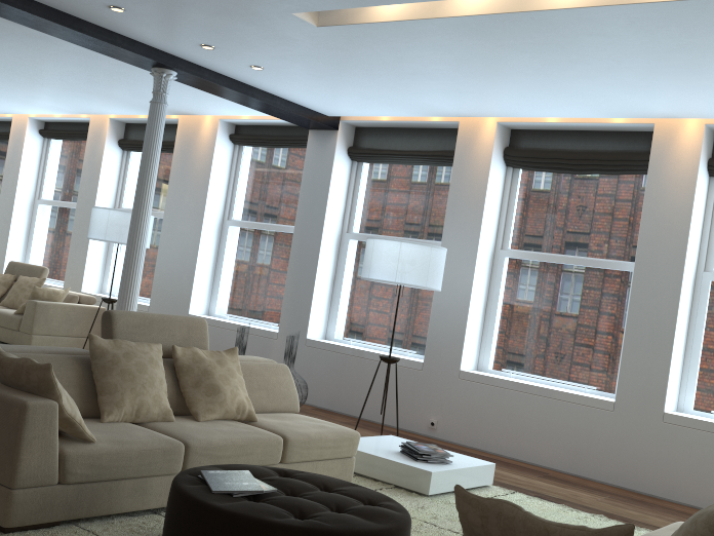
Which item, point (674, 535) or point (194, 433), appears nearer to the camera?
point (674, 535)

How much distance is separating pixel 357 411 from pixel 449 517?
12.0 ft

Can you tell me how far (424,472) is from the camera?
5.93 metres

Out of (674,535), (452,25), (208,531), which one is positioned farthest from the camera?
(452,25)

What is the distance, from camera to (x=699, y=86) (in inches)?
251

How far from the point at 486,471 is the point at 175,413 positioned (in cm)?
244

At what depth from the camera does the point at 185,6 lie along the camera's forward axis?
6.13 metres

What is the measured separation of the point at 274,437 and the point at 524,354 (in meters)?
3.91

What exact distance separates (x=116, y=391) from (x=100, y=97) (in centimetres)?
638

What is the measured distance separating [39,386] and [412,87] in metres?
4.60

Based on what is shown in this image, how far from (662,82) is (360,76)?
234 centimetres

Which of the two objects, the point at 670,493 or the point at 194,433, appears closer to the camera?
the point at 194,433

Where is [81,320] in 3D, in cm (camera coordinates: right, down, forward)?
(-321, 62, 1044)

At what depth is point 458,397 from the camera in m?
8.48

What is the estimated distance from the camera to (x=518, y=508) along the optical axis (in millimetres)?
2592

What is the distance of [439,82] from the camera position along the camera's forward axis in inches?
288

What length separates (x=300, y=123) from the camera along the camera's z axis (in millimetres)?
9533

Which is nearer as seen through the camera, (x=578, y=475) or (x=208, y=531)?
(x=208, y=531)

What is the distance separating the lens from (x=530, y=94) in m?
7.29

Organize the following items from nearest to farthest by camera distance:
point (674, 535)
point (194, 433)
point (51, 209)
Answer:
point (674, 535), point (194, 433), point (51, 209)

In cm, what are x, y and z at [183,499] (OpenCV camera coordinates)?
(-70, 93, 365)

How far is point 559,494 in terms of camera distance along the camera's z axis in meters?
6.86

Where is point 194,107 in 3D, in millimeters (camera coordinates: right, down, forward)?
(-1818, -1796, 10055)
